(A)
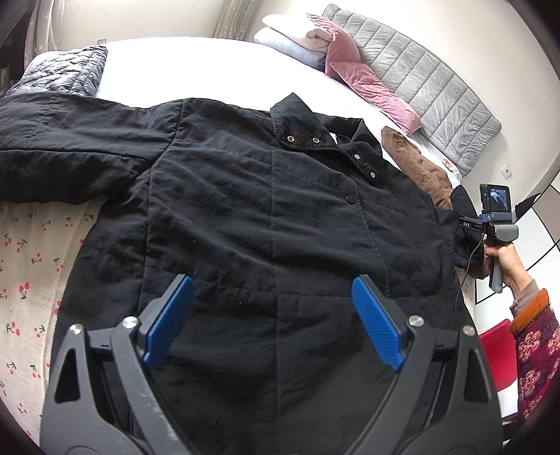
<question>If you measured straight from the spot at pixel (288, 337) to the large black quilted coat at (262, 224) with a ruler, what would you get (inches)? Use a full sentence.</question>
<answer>The distance of the spot at pixel (288, 337) from the large black quilted coat at (262, 224) is about 4.4 inches.</answer>
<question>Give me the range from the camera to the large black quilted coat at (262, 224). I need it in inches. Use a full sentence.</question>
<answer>From the viewpoint of this photo, the large black quilted coat at (262, 224) is 8.5 inches away.</answer>
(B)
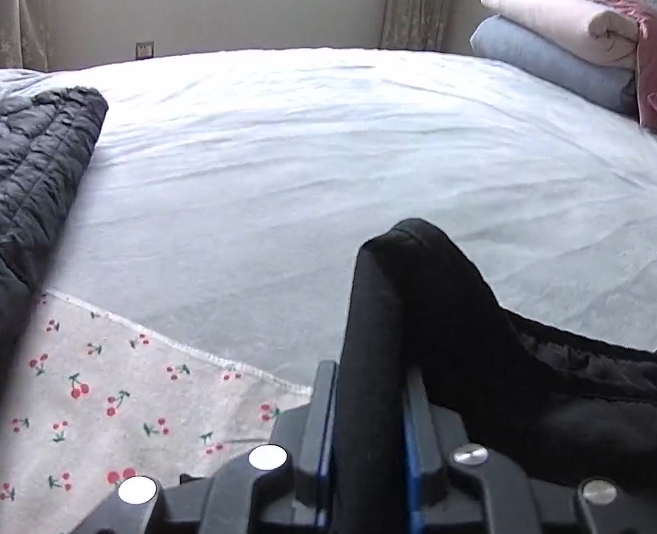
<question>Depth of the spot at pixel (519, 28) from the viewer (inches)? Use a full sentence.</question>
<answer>The spot at pixel (519, 28) appears at a camera distance of 45.1 inches.</answer>
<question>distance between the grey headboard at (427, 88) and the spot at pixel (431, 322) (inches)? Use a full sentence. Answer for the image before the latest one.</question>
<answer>Measured point to point, the grey headboard at (427, 88) and the spot at pixel (431, 322) are 65.4 inches apart.</answer>
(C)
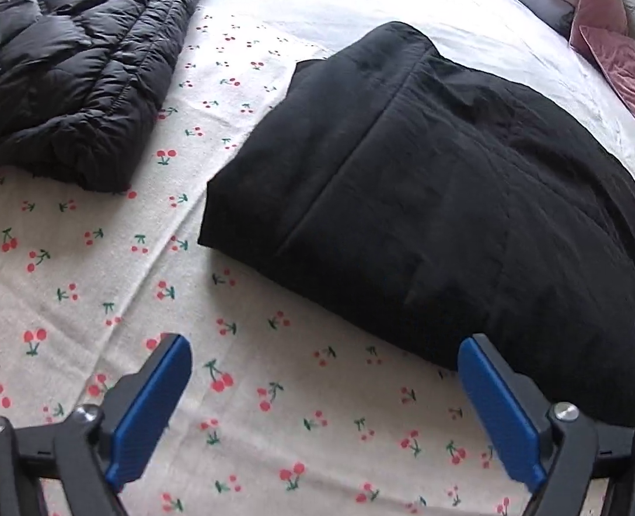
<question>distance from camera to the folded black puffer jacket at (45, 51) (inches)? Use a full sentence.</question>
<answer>Relative to the camera, the folded black puffer jacket at (45, 51) sits at a depth of 6.3 inches.</answer>
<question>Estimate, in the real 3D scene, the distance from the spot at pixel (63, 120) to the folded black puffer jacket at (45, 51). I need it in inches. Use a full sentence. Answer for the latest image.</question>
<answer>The Euclidean distance from the spot at pixel (63, 120) to the folded black puffer jacket at (45, 51) measures 2.7 inches.</answer>
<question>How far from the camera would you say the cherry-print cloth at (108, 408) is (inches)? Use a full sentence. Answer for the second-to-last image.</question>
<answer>Looking through the camera, the cherry-print cloth at (108, 408) is about 7.6 inches away.</answer>
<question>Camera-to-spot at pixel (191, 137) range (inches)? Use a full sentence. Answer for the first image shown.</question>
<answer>Seen from the camera, the spot at pixel (191, 137) lies at a depth of 9.8 inches.</answer>
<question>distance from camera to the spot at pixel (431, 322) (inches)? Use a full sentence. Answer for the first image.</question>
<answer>Relative to the camera, the spot at pixel (431, 322) sits at a depth of 9.1 inches.</answer>
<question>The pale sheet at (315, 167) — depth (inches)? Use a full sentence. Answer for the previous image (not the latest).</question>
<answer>The pale sheet at (315, 167) is at a depth of 16.7 inches.</answer>
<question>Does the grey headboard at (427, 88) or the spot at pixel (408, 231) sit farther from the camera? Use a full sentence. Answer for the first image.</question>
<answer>Comparing the spot at pixel (408, 231) and the grey headboard at (427, 88), the more distant object is the grey headboard at (427, 88).</answer>
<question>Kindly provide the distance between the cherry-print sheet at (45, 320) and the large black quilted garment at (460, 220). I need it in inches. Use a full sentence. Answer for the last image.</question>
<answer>Measured point to point, the cherry-print sheet at (45, 320) and the large black quilted garment at (460, 220) are 9.9 inches apart.</answer>
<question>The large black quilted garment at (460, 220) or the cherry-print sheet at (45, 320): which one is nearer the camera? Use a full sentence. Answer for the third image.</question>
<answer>Checking the large black quilted garment at (460, 220) against the cherry-print sheet at (45, 320), the one with less depth is the cherry-print sheet.</answer>
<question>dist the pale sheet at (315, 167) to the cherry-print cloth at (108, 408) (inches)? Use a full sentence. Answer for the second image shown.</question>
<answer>The direct distance between the pale sheet at (315, 167) and the cherry-print cloth at (108, 408) works out to 12.1 inches.</answer>
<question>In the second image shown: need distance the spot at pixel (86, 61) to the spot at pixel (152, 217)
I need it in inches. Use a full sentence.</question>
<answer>The direct distance between the spot at pixel (86, 61) and the spot at pixel (152, 217) works out to 67.2 inches.</answer>
